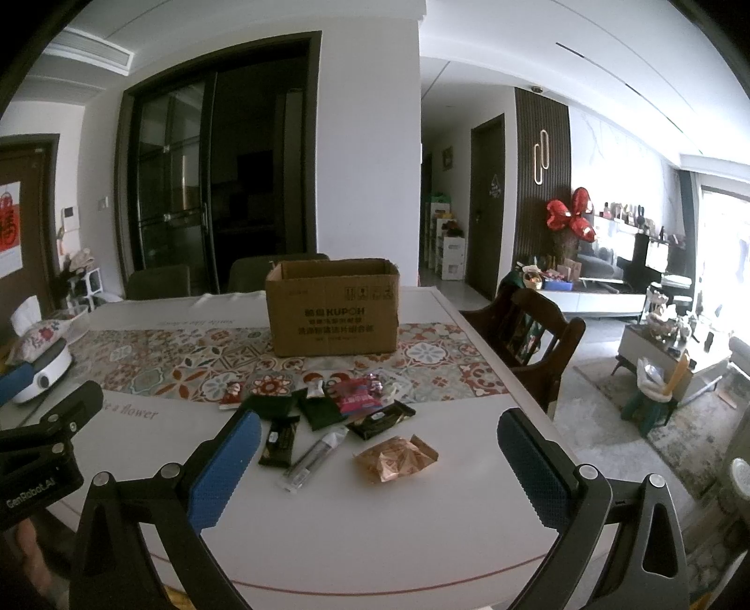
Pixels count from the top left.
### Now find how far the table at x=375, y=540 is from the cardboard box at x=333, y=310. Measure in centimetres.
36.4 cm

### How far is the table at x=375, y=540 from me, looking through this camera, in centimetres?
21.3 cm

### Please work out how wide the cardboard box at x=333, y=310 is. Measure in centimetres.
22.9 cm

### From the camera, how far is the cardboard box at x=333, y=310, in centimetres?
49.1 cm

